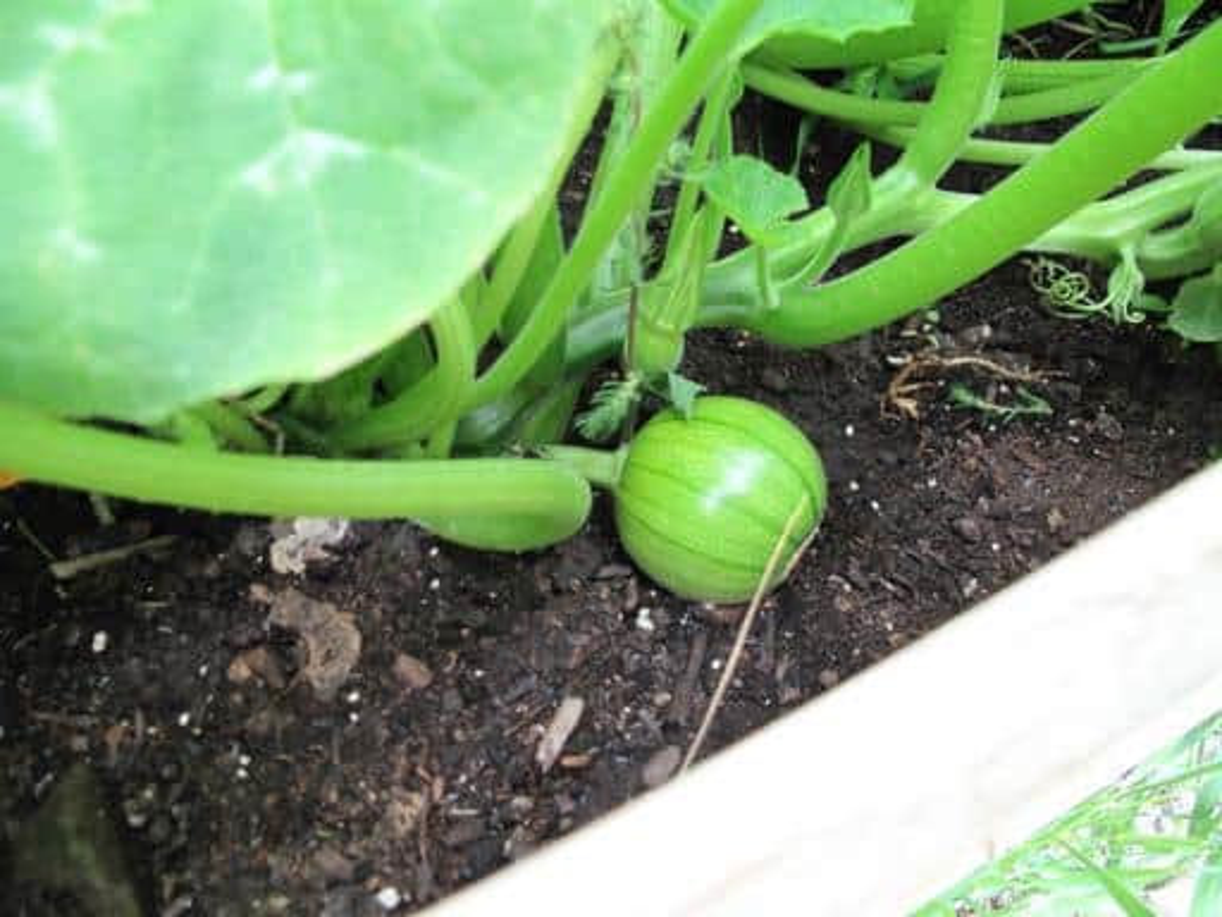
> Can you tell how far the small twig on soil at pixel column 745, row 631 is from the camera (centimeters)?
roughly 81.1 cm
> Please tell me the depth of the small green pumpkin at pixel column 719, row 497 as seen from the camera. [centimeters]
roughly 79.3 cm
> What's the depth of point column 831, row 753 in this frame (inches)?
roughly 24.5 in
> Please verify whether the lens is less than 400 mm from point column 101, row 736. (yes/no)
no
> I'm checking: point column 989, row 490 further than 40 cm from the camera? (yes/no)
yes
